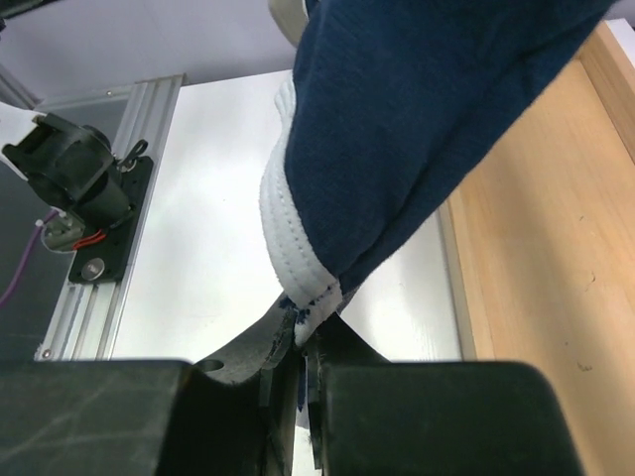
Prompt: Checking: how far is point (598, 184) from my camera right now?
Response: About 0.431 meters

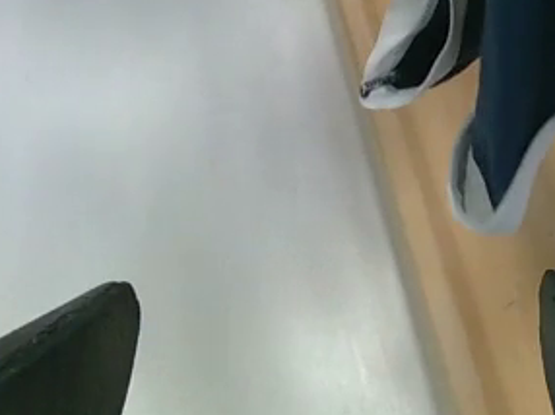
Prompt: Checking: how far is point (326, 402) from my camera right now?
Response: About 0.415 meters

